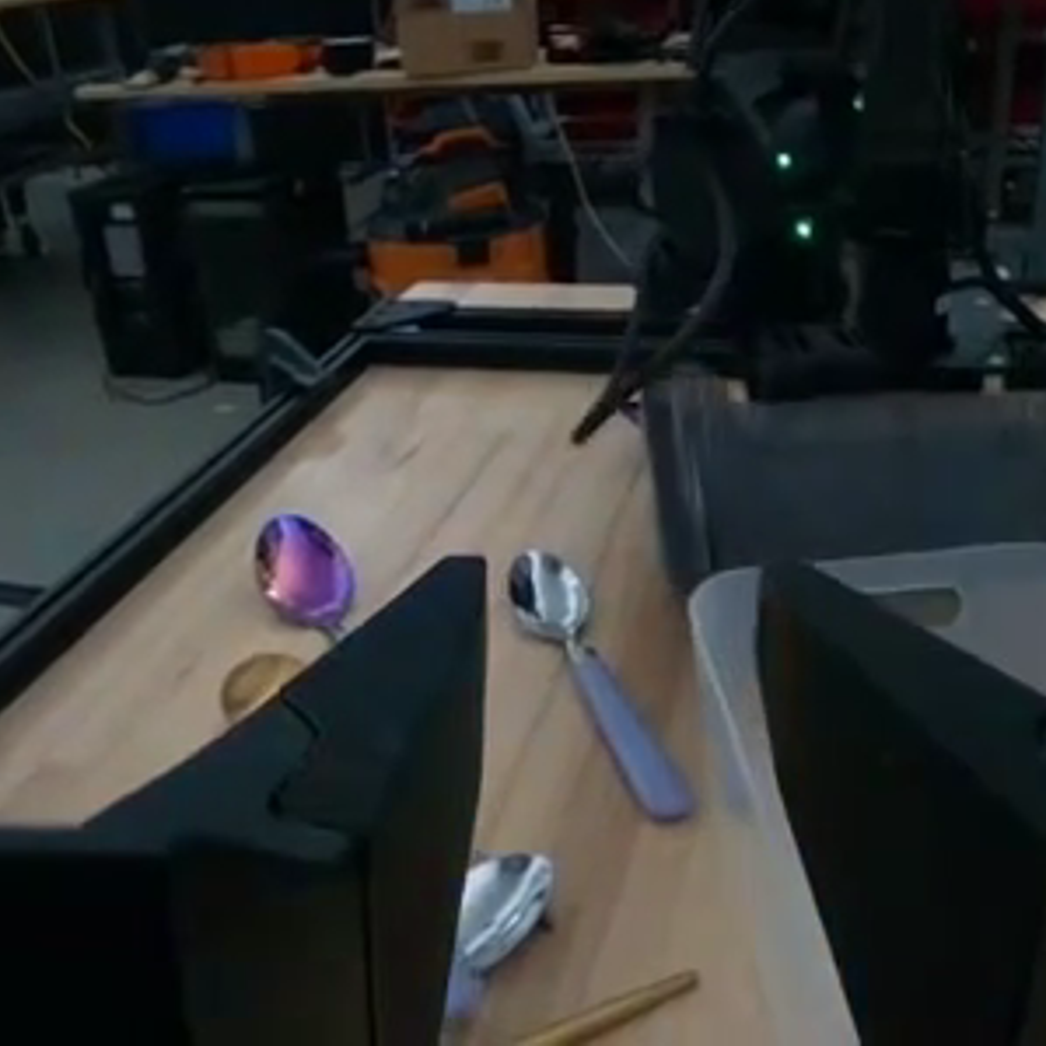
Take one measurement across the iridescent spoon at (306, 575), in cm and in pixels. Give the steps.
Real size ≈ 4.0 cm
Edges: (275, 607), (337, 545)
Apparent size = √((337 − 275)² + (607 − 545)²) = 88 px
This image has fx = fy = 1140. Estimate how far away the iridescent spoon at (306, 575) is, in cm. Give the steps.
Depth = focal length × real size / apparent size = 1140 × 4.0 / 88 = 51.8 cm
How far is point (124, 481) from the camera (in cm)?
261.3
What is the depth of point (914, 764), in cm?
7.4
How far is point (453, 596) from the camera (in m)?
0.094
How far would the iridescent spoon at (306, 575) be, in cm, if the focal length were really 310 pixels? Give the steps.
Depth = focal length × real size / apparent size = 310 × 4.0 / 88 = 14.1 cm
